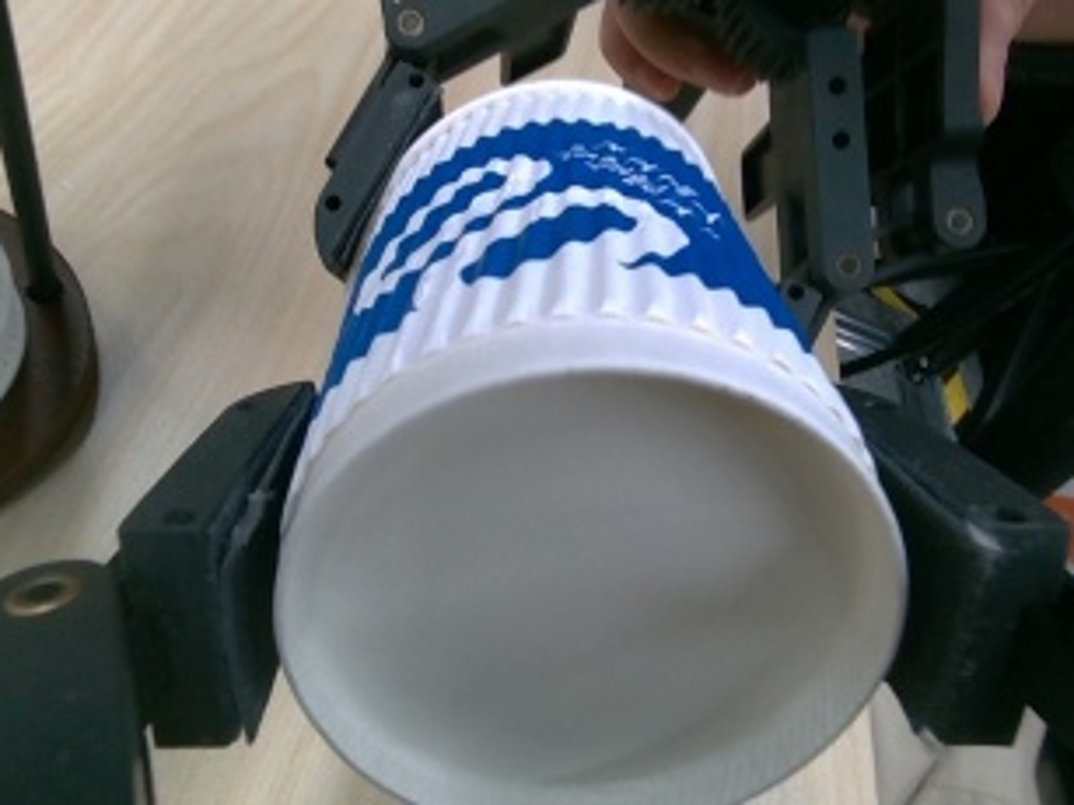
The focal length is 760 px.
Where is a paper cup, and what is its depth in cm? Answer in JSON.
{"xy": [592, 572], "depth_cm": 7.1}
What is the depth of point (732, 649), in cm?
7.5
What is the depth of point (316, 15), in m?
0.332
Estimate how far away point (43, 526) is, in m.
0.177
